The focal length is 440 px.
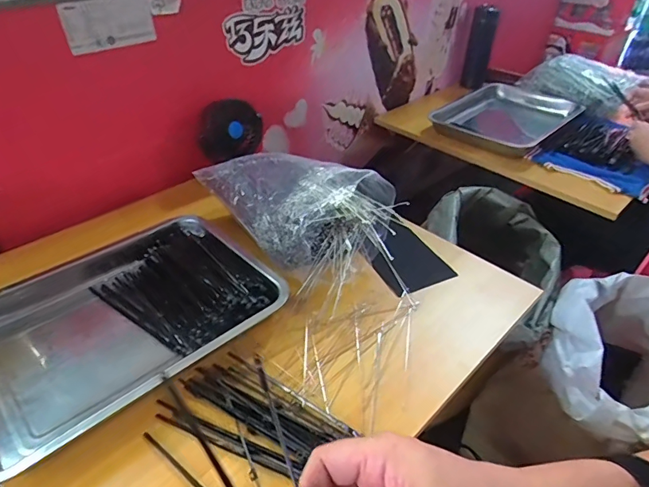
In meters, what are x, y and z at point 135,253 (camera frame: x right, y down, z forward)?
(-0.272, 0.015, 0.633)

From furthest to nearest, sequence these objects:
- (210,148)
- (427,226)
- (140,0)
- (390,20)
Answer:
(390,20), (427,226), (210,148), (140,0)

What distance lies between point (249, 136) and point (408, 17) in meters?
0.542

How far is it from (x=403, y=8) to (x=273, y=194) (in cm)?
69.1

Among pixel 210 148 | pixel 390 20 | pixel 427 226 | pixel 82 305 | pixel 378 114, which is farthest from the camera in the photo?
pixel 378 114

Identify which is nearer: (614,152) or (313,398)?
(313,398)

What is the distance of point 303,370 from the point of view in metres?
0.485

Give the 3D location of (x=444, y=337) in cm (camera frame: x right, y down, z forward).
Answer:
(17.4, 13.6, 63.6)

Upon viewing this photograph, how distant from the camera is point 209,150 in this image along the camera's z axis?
0.766 meters

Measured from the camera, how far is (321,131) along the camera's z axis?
40.73 inches

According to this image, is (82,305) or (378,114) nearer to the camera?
(82,305)

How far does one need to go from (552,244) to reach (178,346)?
2.355ft

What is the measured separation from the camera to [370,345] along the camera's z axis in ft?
1.700

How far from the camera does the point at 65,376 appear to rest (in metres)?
0.484

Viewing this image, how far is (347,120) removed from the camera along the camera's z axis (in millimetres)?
1079

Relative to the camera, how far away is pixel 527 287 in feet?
1.985

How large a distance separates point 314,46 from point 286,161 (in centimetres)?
37.9

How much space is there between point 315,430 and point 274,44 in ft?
2.279

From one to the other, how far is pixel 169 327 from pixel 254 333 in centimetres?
10.1

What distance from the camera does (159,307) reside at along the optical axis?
54.7cm

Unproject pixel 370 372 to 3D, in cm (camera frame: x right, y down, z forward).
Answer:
(5.1, 14.5, 49.1)

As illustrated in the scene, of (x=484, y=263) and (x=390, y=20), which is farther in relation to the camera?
(x=390, y=20)

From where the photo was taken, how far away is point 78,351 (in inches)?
20.21
